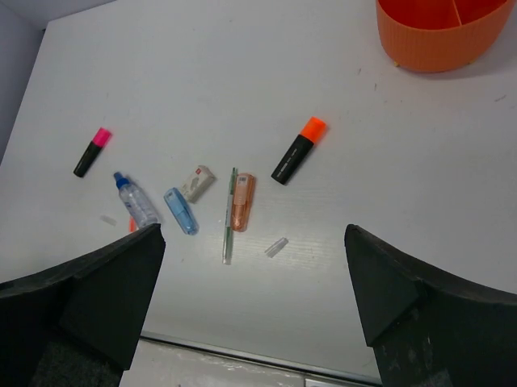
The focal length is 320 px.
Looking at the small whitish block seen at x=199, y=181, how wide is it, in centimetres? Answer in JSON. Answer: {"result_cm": 3.2}
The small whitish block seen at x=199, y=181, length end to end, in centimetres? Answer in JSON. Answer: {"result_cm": 5.7}
